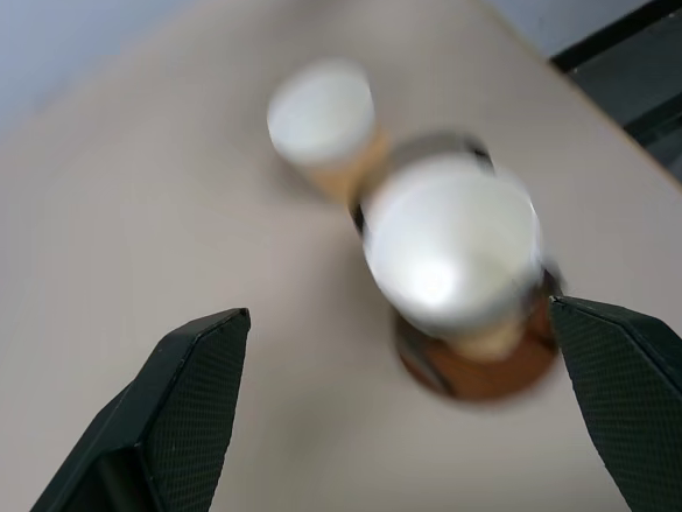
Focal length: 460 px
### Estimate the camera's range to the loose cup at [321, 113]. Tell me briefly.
It's 299 millimetres away.

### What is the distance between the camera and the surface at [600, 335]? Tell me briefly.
It's 83 millimetres away.

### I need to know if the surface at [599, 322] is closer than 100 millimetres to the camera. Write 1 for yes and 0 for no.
1

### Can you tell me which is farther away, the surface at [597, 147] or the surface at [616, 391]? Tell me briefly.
Looks like the surface at [597, 147].

